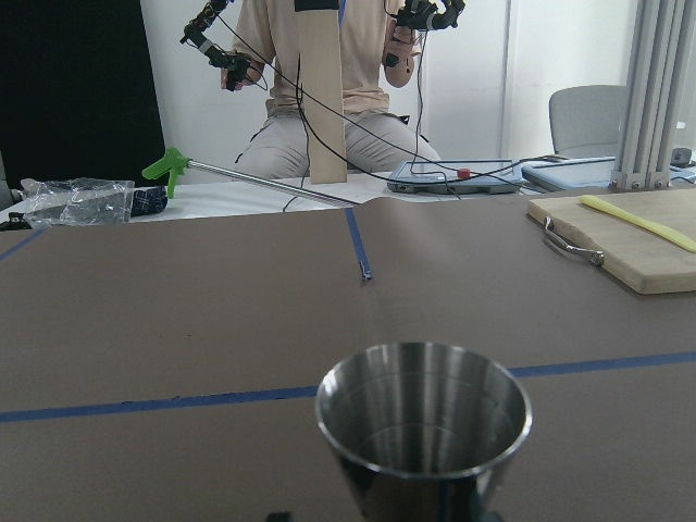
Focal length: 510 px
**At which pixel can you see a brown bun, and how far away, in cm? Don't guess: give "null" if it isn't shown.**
null

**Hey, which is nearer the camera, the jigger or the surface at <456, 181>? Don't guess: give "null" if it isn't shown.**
the jigger

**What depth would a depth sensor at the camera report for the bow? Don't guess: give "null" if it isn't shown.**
null

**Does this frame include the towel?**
no

